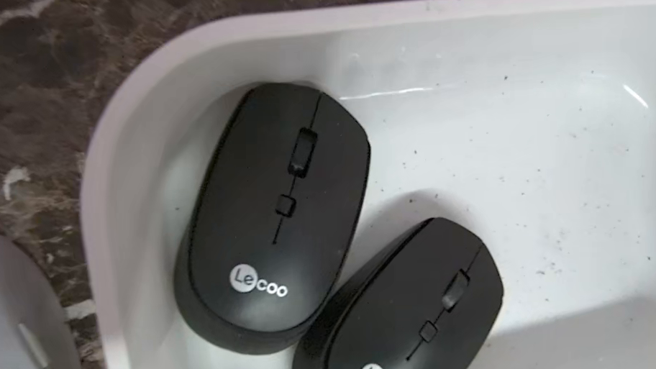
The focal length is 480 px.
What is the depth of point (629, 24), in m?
0.161
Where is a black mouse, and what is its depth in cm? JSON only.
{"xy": [264, 246], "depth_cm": 17.2}
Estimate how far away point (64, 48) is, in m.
0.174
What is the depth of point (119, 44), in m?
0.178
